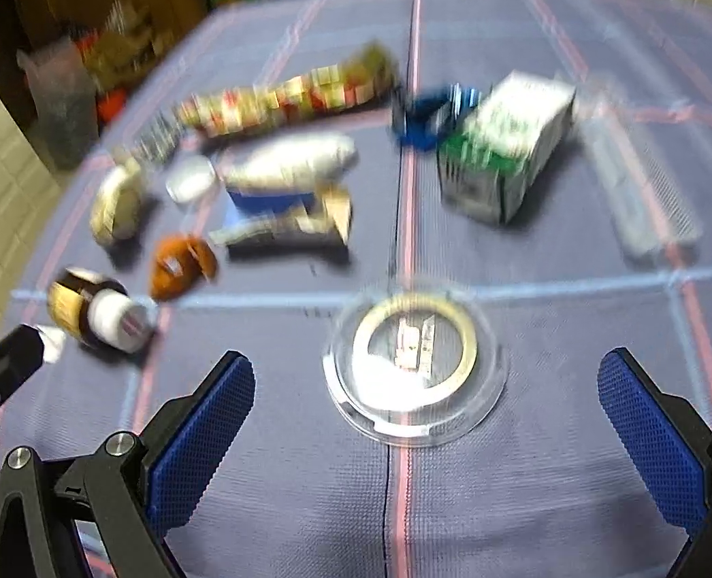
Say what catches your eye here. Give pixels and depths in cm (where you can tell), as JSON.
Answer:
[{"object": "clear round plastic lid", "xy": [415, 375]}, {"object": "carton", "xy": [506, 153], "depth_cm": 21.3}, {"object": "clear flat package", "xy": [638, 187]}, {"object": "bottle", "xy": [97, 313], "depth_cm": 21.1}]

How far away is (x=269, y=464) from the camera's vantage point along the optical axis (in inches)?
7.33

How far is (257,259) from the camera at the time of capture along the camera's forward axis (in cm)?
25.5

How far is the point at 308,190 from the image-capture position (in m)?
0.250

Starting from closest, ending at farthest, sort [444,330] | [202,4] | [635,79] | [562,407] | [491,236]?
[562,407] < [444,330] < [491,236] < [635,79] < [202,4]

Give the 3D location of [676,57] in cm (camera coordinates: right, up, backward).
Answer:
(34.6, 25.1, -30.7)

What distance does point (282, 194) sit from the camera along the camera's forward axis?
0.809 ft

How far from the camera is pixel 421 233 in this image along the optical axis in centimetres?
24.1

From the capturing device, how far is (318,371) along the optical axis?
208mm

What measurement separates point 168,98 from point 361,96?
0.852 feet

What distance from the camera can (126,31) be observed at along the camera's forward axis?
1.694m

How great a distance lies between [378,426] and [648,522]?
13.4 centimetres

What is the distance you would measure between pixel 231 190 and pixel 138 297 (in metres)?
0.098

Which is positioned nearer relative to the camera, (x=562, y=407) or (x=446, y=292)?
(x=562, y=407)

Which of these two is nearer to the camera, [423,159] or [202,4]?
[423,159]

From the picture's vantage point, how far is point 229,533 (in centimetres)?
17.0

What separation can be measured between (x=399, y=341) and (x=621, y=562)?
0.153 metres

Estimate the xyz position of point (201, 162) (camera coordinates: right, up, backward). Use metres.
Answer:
(-0.133, 0.102, -0.326)
